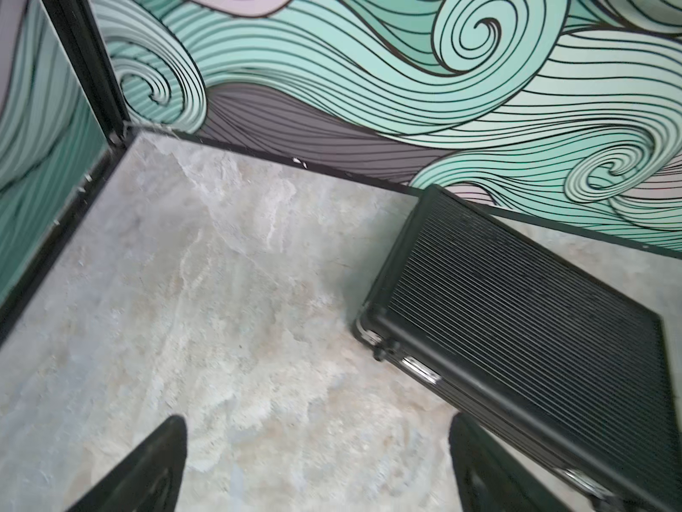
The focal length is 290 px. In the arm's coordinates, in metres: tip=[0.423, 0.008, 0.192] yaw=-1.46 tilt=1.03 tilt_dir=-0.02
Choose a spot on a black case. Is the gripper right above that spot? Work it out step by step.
Black case: pixel (514, 335)
Where the gripper would land: (274, 438)
Gap right in the picture ≈ 0.218 m
Gap up in the picture ≈ 0.078 m
Picture right, in the arm's axes = (cos(yaw), sin(yaw)) = (cos(-1.46), sin(-1.46)) = (0.111, -0.994)
Picture up, in the arm's axes = (-sin(yaw), cos(yaw)) = (0.994, 0.111)
Move = gap right · picture right + gap up · picture up = 0.218 · (0.111, -0.994) + 0.078 · (0.994, 0.111) = (0.102, -0.208) m
New position = tip + move = (0.423, 0.008) + (0.102, -0.208) = (0.525, -0.200) m
Length of the move = √(0.102² + (-0.208)²) = 0.232 m
Lined up (within 0.02 m)? 0.232 ≥ 0.02, so no
